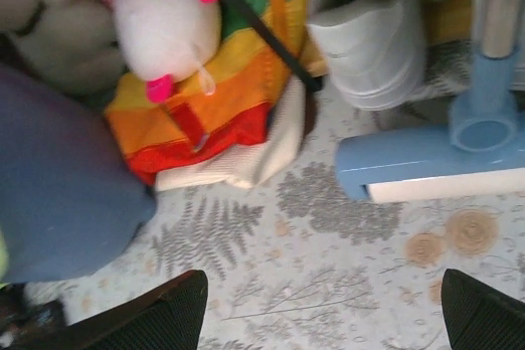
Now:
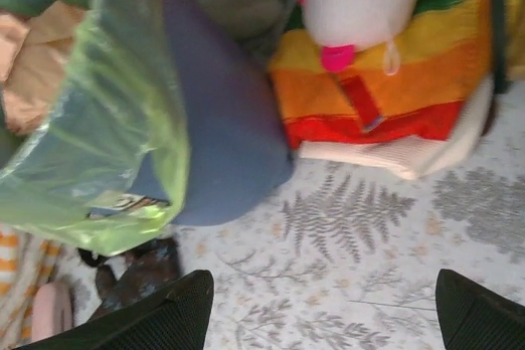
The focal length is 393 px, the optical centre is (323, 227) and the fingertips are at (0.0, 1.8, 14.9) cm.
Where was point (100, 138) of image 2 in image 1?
out of view
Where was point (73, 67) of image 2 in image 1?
out of view
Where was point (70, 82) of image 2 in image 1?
out of view
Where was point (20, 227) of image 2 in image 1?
out of view
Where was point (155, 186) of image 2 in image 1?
out of view
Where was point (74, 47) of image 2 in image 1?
out of view
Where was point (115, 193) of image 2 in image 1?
out of view
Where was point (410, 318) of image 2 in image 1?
[277, 322]
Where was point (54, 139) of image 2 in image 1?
out of view
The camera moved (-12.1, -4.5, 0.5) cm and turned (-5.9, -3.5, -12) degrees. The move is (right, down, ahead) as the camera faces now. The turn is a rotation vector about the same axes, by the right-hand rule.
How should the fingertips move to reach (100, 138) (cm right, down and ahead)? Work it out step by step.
Same point in image 1: out of view, so can't triangulate
Depth by eye ≈ 24.3 cm
Right of the camera ≈ -14.0 cm
Down from the camera ≈ -5.6 cm
Offset = (right, down, depth) − fingertips = (-14.0, -5.6, 24.3) − (0.0, 1.8, 14.9) = (-14.0, -7.4, 9.4) cm
Between the fingers? no
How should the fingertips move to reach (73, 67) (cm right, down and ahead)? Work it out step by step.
Same point in image 1: out of view, so can't triangulate
Depth by eye ≈ 21.5 cm
Right of the camera ≈ -13.9 cm
Down from the camera ≈ -8.9 cm
Offset = (right, down, depth) − fingertips = (-13.9, -8.9, 21.5) − (0.0, 1.8, 14.9) = (-13.9, -10.7, 6.6) cm
Between the fingers? no
